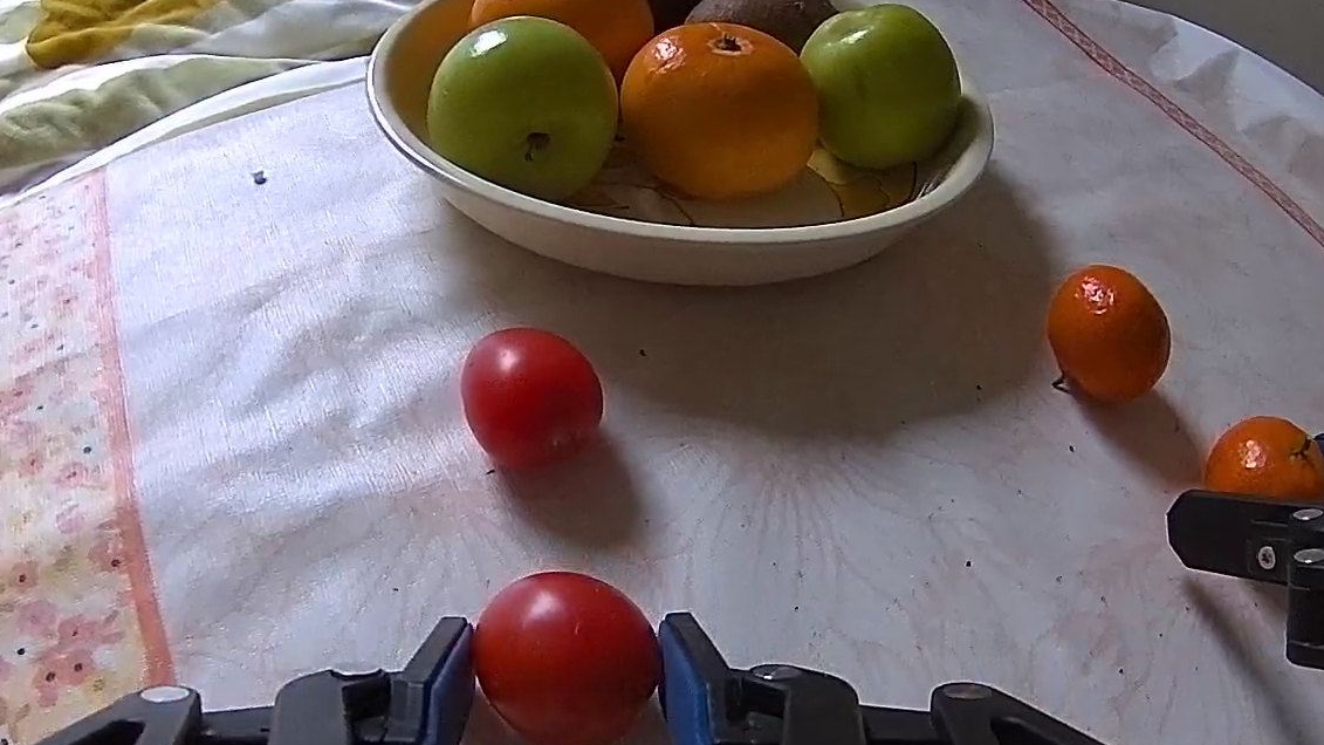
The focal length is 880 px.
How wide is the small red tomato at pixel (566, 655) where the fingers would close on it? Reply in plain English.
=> 3.2 centimeters
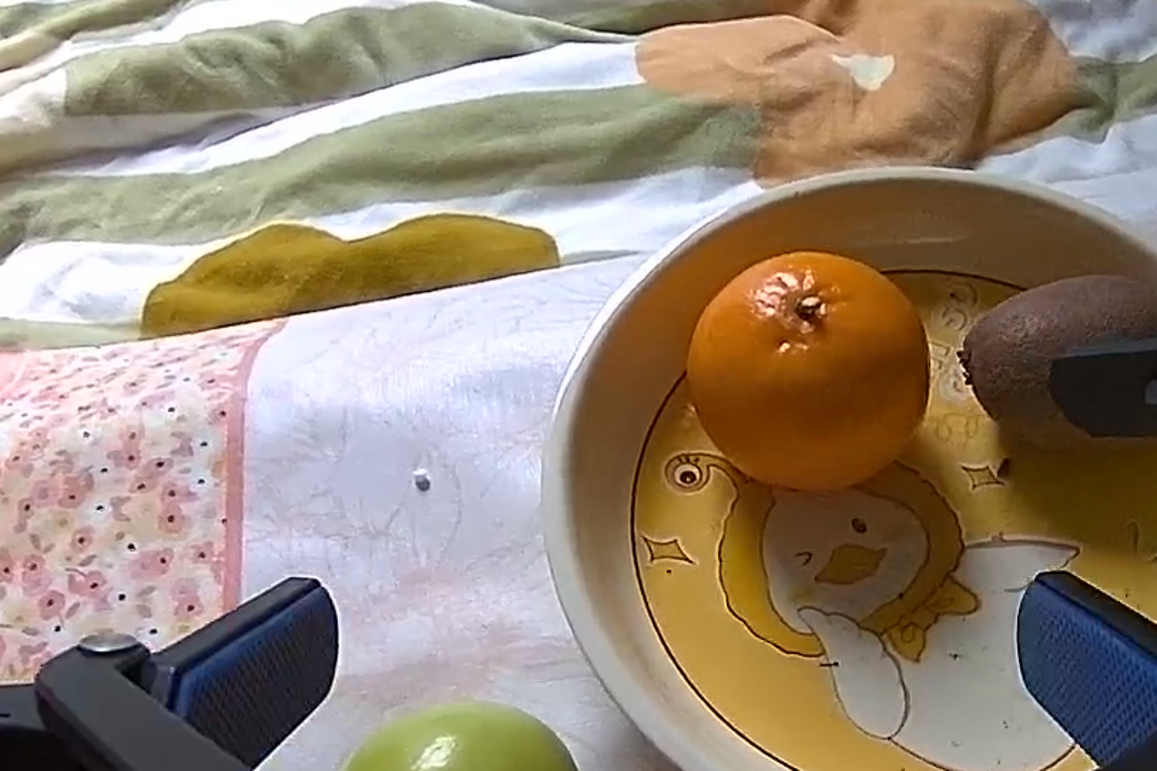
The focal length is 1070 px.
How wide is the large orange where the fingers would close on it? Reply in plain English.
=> 5.9 centimeters
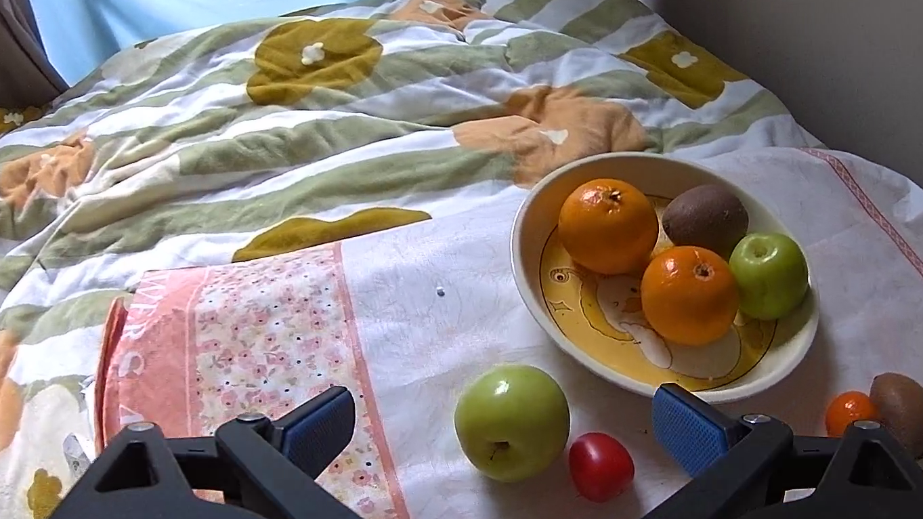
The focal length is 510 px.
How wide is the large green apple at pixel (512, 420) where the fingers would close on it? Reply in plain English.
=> 5.2 centimeters
